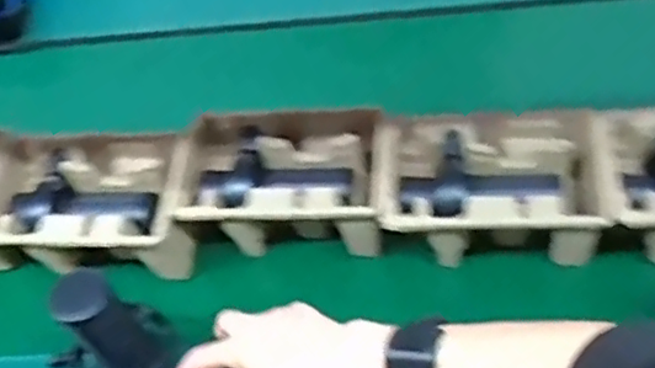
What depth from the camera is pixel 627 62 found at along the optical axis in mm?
1584

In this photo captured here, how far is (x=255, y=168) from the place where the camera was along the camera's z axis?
0.85 meters

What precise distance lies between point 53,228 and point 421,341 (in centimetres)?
47.7

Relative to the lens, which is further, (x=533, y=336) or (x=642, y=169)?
(x=642, y=169)

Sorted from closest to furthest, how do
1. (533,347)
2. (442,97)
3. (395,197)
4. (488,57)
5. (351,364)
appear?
(533,347) < (351,364) < (395,197) < (488,57) < (442,97)

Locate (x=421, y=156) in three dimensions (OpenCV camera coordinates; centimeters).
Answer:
(10.5, -3.0, 82.2)

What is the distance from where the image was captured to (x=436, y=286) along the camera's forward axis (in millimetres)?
844

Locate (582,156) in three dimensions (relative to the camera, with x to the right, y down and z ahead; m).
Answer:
(0.268, -0.028, 0.771)

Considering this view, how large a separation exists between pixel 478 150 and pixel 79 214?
429 mm

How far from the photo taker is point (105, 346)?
0.69m

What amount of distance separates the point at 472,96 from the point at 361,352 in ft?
4.79

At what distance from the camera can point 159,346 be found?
0.78m

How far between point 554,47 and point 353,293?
36.85 inches

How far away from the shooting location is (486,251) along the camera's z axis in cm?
80.7

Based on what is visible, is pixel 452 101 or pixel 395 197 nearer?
pixel 395 197

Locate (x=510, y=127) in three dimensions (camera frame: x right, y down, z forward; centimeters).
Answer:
(20.3, -6.3, 82.1)

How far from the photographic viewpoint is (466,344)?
0.47 meters

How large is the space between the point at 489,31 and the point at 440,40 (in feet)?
0.43

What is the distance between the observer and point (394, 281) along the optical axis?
2.821 feet

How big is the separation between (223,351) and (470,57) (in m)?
1.33

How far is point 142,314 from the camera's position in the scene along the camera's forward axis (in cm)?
76.4

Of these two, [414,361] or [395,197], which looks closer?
[414,361]

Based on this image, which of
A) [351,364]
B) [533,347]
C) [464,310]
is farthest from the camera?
[464,310]
